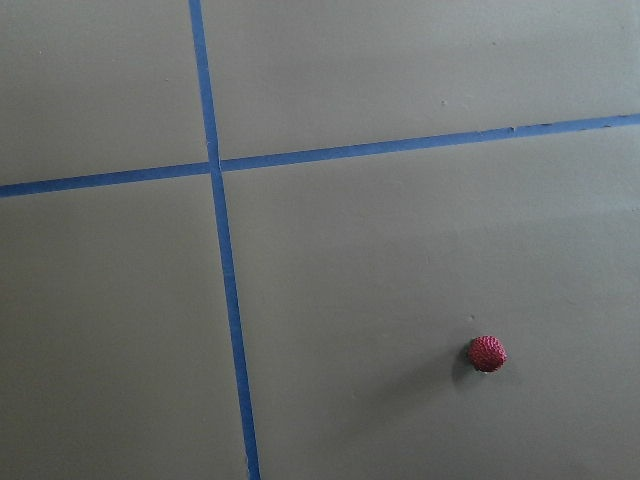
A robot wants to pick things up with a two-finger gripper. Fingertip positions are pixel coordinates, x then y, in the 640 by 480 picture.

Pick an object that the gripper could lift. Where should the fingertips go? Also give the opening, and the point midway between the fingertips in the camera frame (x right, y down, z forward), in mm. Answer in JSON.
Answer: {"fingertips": [[475, 379], [491, 326]], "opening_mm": 47, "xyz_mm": [139, 94, 397]}

